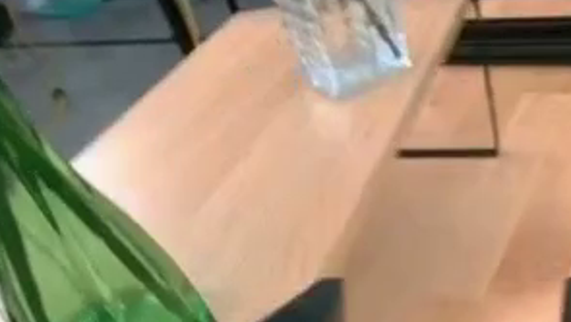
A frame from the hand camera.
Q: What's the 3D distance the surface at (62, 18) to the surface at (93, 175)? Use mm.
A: 4795
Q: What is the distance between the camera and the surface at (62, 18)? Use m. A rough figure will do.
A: 4.82
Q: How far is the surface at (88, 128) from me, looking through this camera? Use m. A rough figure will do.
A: 3.05
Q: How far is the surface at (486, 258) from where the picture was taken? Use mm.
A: 414
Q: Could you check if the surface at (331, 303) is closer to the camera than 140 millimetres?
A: Yep
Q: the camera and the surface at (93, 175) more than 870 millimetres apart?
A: Nope
